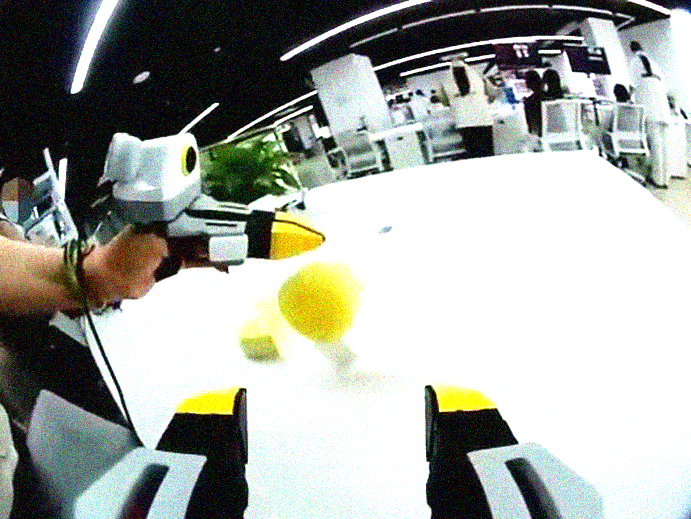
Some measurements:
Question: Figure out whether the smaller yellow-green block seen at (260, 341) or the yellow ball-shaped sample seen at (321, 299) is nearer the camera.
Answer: the yellow ball-shaped sample

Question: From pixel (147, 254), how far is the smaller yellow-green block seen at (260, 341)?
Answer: 0.204 m

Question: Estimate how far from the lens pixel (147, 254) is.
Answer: 0.187 m

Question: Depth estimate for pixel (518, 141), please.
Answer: 2.404 m

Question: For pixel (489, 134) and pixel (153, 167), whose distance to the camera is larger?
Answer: pixel (489, 134)

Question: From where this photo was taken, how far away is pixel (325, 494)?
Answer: 0.174 m

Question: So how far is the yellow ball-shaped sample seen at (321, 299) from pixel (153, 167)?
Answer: 0.182 m

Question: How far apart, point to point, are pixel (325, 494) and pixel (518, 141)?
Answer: 3.286 m

